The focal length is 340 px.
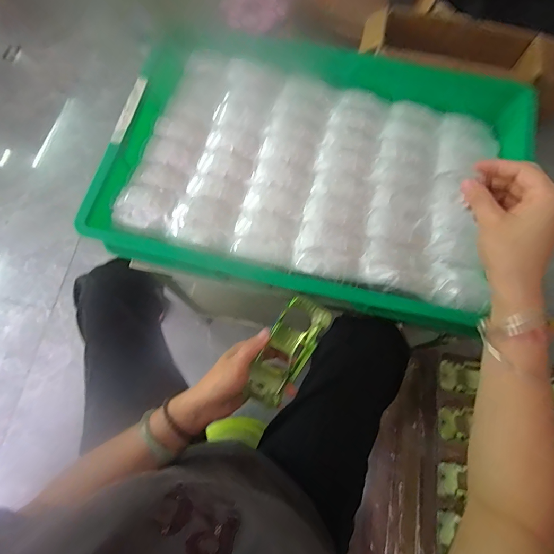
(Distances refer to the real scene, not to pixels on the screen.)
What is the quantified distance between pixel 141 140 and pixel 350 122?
0.998ft

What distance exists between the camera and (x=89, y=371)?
0.55 meters

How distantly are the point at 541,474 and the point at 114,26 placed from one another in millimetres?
1558

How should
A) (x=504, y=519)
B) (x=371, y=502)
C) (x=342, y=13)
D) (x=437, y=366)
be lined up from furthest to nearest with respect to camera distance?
(x=342, y=13), (x=371, y=502), (x=437, y=366), (x=504, y=519)

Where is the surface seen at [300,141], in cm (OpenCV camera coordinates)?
(3.3, -19.4, 49.1)

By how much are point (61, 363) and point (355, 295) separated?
85.6cm

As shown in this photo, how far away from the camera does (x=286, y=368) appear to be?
0.42 m

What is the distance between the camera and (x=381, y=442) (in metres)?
0.79

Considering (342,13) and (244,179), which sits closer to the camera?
(244,179)

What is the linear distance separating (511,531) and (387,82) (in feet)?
1.83

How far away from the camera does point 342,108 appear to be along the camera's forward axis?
1.683 feet

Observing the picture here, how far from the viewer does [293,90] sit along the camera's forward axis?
512 millimetres

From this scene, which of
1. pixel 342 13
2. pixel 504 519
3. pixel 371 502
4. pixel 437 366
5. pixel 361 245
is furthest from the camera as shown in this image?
pixel 342 13

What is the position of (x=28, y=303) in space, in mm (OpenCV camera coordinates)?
(-710, 75, 979)

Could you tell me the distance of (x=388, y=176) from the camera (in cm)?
47.2

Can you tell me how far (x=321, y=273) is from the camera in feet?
1.40

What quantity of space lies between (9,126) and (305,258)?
1.26m

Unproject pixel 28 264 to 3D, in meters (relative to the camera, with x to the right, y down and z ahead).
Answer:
(-0.725, -0.036, 1.000)

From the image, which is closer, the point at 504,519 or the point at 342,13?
the point at 504,519

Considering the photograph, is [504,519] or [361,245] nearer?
[504,519]

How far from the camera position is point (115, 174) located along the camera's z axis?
0.46 metres

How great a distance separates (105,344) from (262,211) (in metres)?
0.34

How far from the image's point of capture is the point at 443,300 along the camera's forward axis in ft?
1.40
